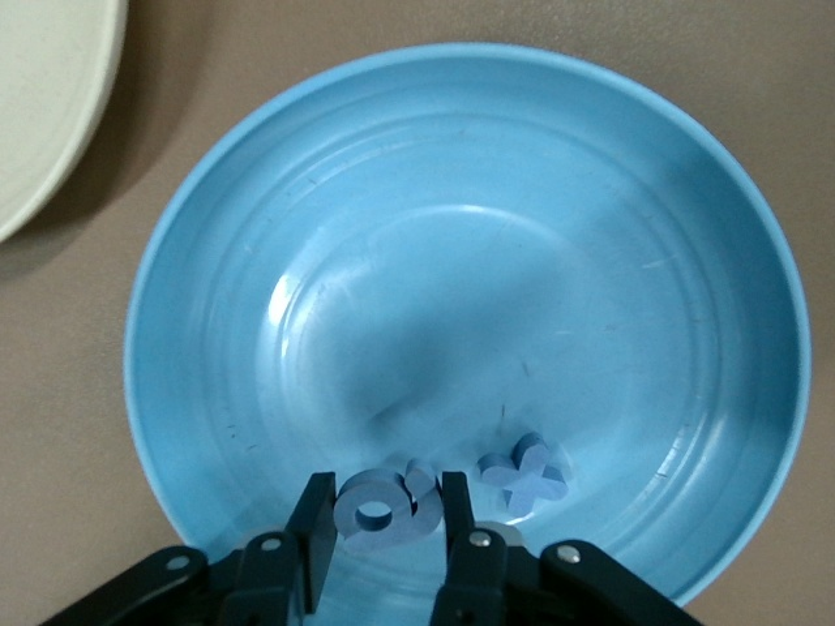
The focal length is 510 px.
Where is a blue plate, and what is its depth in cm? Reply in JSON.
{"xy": [457, 222], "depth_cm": 15.4}
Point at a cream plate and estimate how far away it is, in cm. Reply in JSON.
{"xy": [39, 91], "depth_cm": 14.7}
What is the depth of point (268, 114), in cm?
12.4
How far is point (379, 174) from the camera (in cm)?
14.8
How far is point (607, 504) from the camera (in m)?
0.176
